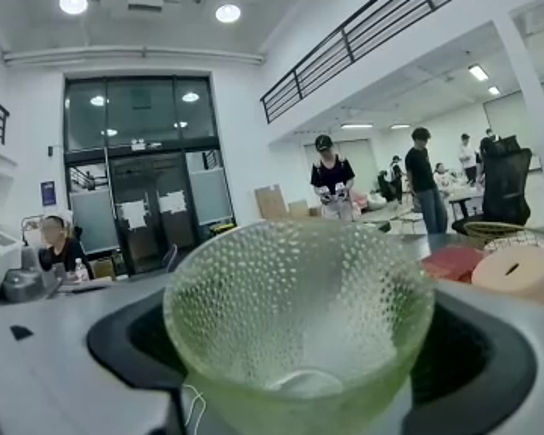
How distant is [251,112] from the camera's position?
18.408 ft

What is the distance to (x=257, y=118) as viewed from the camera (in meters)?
5.697

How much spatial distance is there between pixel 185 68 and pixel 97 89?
218.6 cm

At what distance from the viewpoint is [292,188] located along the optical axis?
243.47 inches

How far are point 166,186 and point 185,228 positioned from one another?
1.049 m

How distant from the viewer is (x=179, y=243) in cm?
517.4

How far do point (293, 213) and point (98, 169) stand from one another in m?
4.783

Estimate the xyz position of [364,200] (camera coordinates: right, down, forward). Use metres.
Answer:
(2.846, -0.469, 6.633)

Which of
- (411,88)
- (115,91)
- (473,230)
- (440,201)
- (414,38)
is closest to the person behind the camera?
(473,230)

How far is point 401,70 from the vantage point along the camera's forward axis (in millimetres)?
2387

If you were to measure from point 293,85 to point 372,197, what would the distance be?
444.6 centimetres

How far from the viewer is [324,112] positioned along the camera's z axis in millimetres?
3976

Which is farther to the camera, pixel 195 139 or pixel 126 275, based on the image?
pixel 195 139

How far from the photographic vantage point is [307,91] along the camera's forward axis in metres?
4.152

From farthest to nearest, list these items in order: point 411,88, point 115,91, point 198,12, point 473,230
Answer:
point 115,91 > point 198,12 > point 411,88 > point 473,230

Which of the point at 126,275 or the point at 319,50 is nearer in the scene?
the point at 319,50

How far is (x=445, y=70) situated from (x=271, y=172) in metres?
4.552

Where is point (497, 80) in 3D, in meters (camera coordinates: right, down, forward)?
(4.918, -2.726, 2.914)

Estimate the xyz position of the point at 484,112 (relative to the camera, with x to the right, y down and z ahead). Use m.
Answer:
(5.682, -2.543, 4.096)

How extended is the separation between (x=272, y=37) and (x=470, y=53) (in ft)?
14.555

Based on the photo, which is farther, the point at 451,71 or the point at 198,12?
the point at 198,12

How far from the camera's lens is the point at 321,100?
3750 millimetres

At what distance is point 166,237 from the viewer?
16.602 feet
